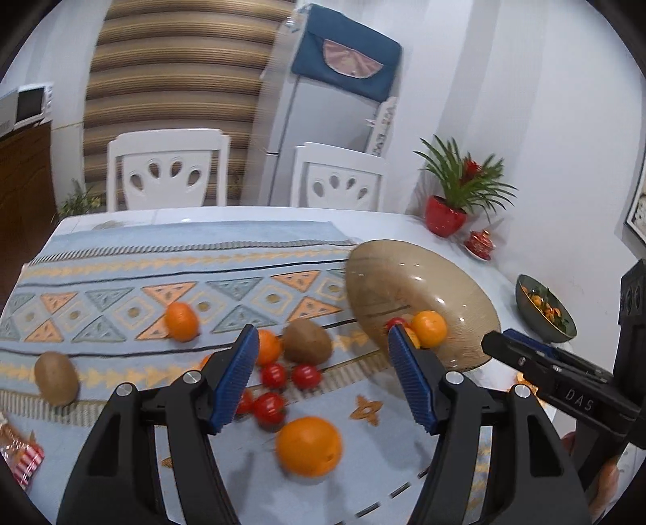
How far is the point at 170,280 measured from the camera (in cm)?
30.9

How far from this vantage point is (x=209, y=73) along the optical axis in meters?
1.128

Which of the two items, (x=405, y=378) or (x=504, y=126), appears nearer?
(x=405, y=378)

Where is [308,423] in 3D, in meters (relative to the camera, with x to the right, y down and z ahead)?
(-0.012, 0.129, 0.176)

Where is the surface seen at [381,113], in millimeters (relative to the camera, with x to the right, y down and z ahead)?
(233, -619, 858)

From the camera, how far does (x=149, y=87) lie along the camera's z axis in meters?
0.974

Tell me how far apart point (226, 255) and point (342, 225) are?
33.5 centimetres

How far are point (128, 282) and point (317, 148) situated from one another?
620 mm

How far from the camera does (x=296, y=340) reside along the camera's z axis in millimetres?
254

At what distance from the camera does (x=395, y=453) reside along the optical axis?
20.1 centimetres

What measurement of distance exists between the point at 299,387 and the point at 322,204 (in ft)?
2.079

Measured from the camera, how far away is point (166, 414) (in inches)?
2.11

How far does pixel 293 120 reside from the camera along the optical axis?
101.6cm

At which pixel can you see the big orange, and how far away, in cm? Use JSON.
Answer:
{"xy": [309, 447], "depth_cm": 15.6}

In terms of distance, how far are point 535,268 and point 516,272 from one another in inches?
3.00

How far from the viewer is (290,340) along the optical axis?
255 millimetres

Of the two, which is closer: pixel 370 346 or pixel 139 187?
pixel 370 346

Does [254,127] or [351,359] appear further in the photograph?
[254,127]
